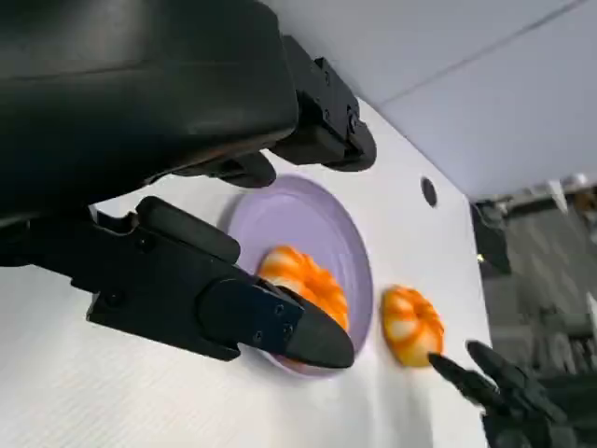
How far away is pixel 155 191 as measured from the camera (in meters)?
0.294

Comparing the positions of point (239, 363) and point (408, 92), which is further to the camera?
point (408, 92)

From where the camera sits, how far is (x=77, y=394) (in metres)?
0.221

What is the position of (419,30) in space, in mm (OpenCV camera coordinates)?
(142, -241, 447)

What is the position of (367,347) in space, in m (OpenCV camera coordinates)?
(0.075, 0.143, 0.428)

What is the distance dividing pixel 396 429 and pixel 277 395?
190mm

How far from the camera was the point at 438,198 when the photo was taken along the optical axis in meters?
0.689

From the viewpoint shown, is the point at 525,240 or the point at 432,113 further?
the point at 525,240

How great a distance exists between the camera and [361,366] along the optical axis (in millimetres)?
411

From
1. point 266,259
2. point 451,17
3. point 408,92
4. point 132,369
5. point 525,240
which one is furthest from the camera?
point 525,240

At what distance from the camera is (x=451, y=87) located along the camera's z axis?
524mm

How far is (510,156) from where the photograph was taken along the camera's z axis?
2.137 ft

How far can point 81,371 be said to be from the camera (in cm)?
22.6

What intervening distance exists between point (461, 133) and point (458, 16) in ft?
0.725

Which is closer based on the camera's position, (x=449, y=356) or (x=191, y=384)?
(x=191, y=384)

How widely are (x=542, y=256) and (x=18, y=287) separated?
3014 mm

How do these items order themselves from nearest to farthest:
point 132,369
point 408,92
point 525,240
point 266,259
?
point 132,369
point 266,259
point 408,92
point 525,240

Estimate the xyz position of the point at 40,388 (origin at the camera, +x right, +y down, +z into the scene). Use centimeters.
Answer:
(-15.2, 9.5, 21.0)

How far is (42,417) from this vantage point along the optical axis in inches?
8.13

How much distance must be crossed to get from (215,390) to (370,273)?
219 millimetres

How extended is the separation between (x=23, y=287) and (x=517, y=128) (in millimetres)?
659

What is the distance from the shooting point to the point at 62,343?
0.223 metres

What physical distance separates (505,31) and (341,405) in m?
0.470
